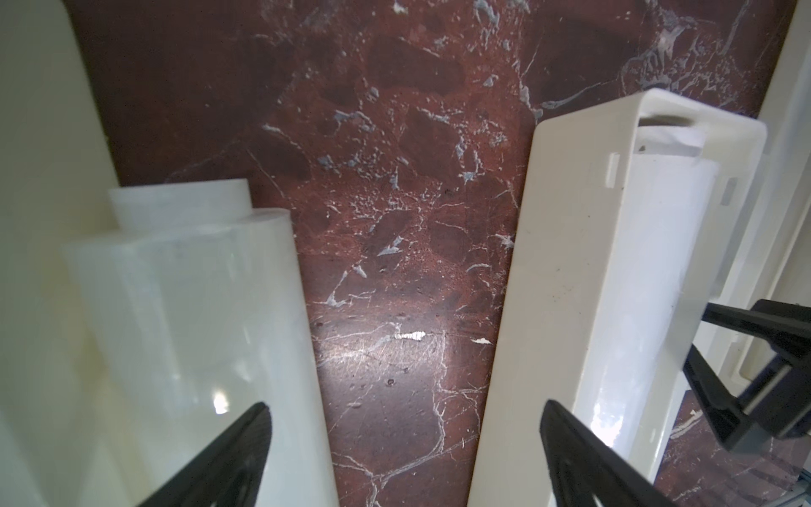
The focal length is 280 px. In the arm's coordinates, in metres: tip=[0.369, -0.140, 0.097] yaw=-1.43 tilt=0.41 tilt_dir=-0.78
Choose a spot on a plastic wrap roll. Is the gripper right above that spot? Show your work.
Plastic wrap roll: at (192, 294)
Where the gripper would land: (360, 314)
Gap right in the picture ≈ -0.061 m
Gap up in the picture ≈ 0.039 m
Picture right, in the arm's axes = (cos(yaw), sin(yaw)) = (cos(-1.43), sin(-1.43)) = (0.140, -0.990)
Picture up, in the arm's axes = (-sin(yaw), cos(yaw)) = (0.990, 0.140)
Move = gap right · picture right + gap up · picture up = -0.061 · (0.140, -0.990) + 0.039 · (0.990, 0.140) = (0.030, 0.066) m
Target = tip + move = (0.369, -0.140) + (0.030, 0.066) = (0.399, -0.074) m
Distance to move = √(0.030² + 0.066²) = 0.072 m
Lined up (within 0.02 m)? 0.072 ≥ 0.02, so no
